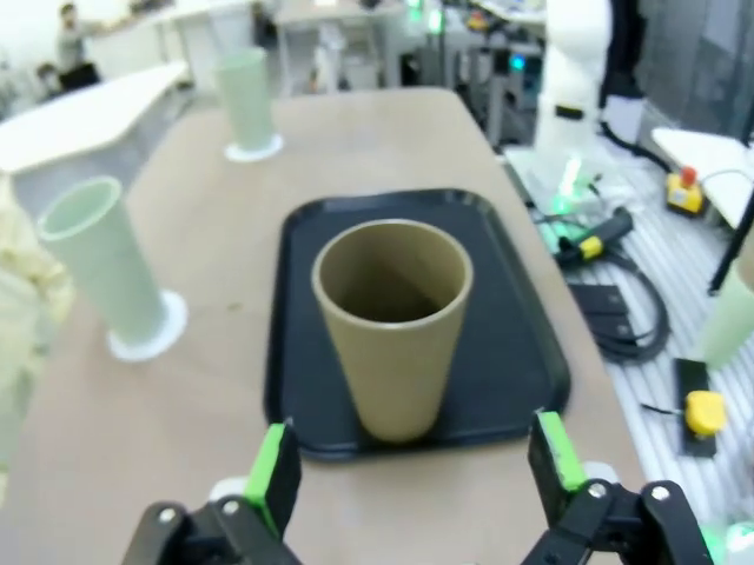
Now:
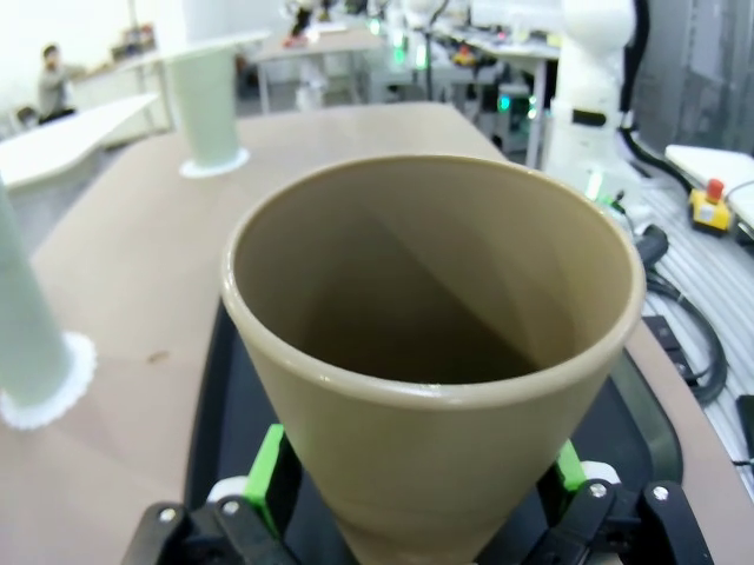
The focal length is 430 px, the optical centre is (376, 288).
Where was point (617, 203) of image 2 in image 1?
[594, 184]
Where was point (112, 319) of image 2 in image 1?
[194, 280]
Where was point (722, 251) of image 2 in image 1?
[691, 231]
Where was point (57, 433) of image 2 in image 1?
[164, 362]
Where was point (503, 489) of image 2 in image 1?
[419, 365]
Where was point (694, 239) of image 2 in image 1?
[665, 219]
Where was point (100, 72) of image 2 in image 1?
[119, 27]
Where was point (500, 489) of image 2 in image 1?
[417, 365]
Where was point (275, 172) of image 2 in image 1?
[306, 158]
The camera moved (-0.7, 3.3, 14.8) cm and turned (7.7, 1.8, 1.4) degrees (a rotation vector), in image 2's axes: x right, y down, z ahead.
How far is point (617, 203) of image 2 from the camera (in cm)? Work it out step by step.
In image 1: (594, 184)
Lens distortion: too large to triangulate
Depth by eye ≈ 62.9 cm
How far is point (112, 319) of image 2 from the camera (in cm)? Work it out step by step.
In image 1: (194, 280)
Lens distortion: too large to triangulate
Depth by eye ≈ 30.3 cm
